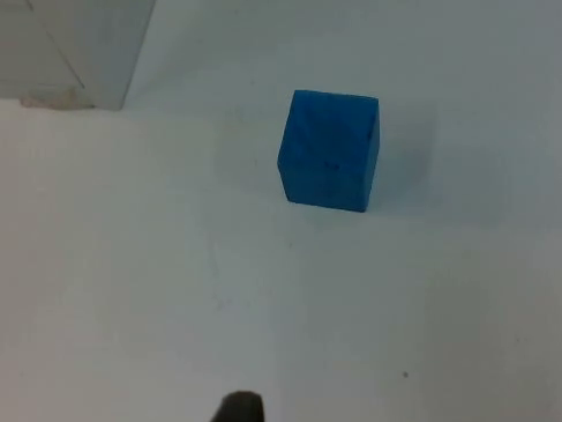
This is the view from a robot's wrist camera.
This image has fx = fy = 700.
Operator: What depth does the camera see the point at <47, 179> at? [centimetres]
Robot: 46.5 centimetres
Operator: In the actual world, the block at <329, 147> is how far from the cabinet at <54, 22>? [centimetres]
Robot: 16.9 centimetres
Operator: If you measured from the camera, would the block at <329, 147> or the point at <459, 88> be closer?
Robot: The block at <329, 147>
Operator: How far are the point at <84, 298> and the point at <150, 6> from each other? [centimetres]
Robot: 21.7 centimetres
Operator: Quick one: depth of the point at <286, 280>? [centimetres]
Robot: 41.3 centimetres
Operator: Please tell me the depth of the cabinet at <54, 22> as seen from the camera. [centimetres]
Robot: 40.5 centimetres
